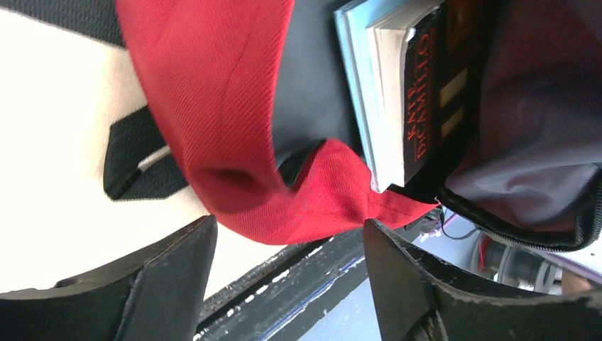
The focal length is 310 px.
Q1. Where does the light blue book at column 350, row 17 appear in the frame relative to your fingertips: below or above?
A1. above

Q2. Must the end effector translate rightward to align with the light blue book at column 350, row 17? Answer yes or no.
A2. yes

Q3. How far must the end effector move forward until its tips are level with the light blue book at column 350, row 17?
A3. 10.2 cm

